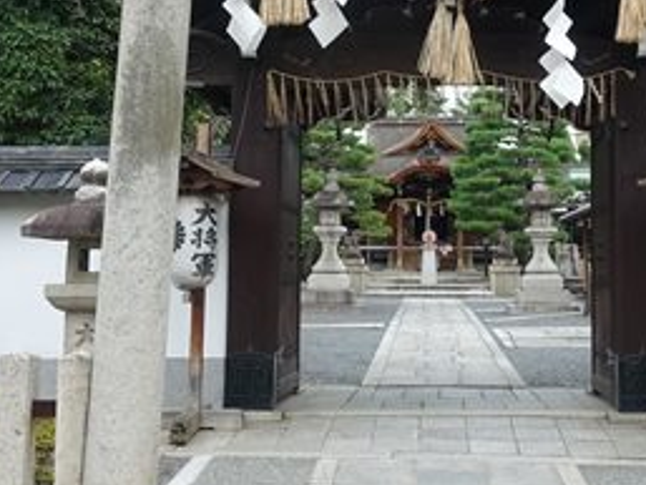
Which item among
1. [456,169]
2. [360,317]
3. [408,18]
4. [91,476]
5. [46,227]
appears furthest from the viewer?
[456,169]

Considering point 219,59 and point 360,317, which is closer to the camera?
point 219,59

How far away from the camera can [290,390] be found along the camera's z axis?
11411 millimetres

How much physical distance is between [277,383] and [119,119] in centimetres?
638

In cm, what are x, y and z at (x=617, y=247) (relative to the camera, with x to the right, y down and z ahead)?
(299, 6, 1006)

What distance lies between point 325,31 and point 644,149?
6.33m

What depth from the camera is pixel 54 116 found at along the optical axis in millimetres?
18095

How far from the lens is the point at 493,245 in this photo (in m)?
36.3

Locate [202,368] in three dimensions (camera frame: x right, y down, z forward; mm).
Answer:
(-1100, 1156, 9753)

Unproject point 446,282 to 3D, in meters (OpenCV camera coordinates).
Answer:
(4.63, 1.48, 37.61)

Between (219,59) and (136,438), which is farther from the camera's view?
(219,59)

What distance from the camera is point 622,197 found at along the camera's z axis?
393 inches

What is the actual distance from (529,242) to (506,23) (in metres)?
24.4

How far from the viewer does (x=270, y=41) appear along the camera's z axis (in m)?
10.1

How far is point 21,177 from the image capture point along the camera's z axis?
11074 millimetres

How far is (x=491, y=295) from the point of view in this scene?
33.6 m

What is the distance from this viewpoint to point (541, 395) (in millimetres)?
11621

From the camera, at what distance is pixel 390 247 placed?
1634 inches

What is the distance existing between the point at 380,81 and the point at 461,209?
25296 mm

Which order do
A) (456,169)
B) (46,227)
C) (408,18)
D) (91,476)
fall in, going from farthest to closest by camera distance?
(456,169)
(408,18)
(46,227)
(91,476)

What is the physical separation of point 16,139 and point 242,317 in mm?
9377

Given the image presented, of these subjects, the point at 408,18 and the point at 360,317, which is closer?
the point at 408,18

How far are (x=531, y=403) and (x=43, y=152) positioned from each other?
5979 mm
